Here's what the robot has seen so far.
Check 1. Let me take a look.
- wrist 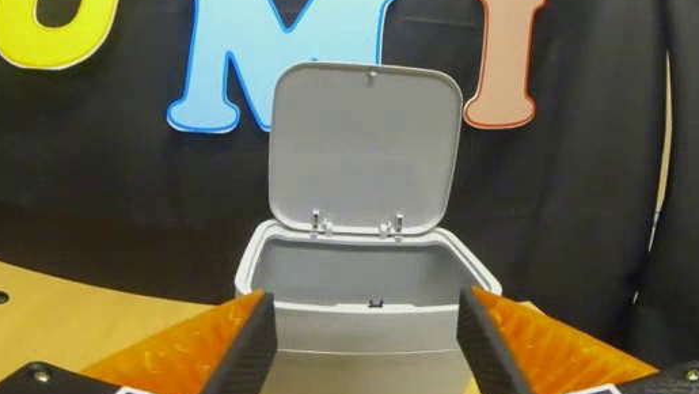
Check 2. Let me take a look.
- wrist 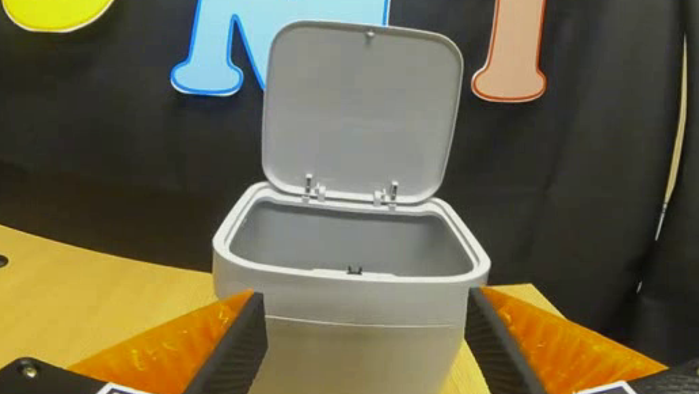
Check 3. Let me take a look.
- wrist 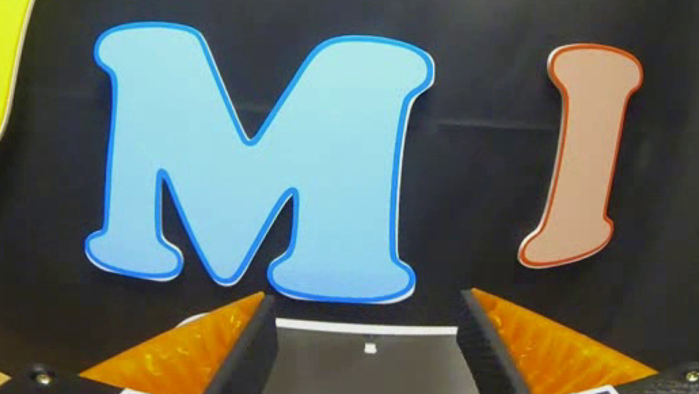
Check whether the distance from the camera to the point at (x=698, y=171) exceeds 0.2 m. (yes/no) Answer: Yes.
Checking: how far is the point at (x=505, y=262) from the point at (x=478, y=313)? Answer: 0.334 m.
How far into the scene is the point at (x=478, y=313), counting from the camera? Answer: 0.138 m.
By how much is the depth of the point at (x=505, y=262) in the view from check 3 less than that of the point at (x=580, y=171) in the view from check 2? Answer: 0.271 m.
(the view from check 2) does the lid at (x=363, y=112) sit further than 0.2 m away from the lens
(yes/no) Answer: Yes.
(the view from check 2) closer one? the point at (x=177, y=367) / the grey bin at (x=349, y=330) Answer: The point at (x=177, y=367).
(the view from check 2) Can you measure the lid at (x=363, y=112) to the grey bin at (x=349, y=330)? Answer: 0.230 m.
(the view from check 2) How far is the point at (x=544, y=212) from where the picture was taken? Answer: 0.760 m.
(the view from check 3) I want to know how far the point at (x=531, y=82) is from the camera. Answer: 0.396 m.
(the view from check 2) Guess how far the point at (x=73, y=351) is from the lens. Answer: 0.434 m.
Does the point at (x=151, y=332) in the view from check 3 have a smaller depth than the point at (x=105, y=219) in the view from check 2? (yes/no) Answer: Yes.
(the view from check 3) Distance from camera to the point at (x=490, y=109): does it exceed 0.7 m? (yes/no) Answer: No.
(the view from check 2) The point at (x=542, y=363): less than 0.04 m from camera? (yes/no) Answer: No.
